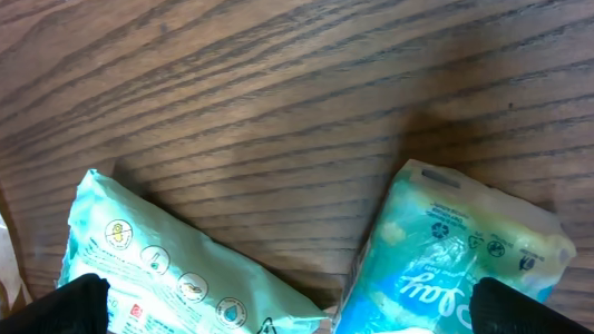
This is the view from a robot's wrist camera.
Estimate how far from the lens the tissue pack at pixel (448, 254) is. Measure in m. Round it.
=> 0.11 metres
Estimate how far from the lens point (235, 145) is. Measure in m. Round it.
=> 0.15 metres
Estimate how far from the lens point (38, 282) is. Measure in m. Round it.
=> 0.24 metres
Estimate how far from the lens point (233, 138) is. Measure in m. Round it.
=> 0.15 metres
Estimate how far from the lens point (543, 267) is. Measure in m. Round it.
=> 0.10 metres
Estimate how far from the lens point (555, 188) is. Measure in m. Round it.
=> 0.11 metres
